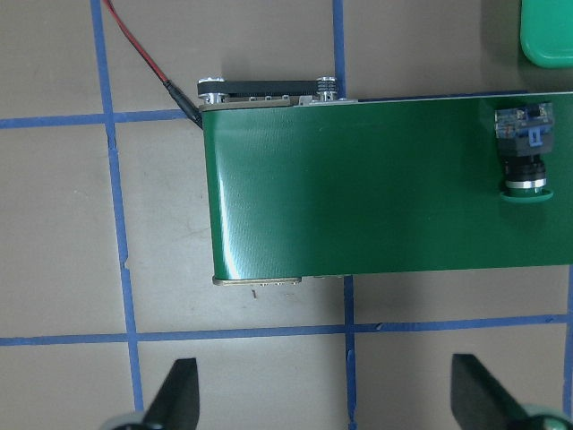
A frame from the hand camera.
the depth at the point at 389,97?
Estimated at 41.7 centimeters.
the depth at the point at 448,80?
Estimated at 41.4 centimeters.
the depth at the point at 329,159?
Estimated at 35.7 centimeters.
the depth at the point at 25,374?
Estimated at 46.9 centimeters.
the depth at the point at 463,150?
Estimated at 35.4 centimeters.
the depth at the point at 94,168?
Estimated at 43.3 centimeters.
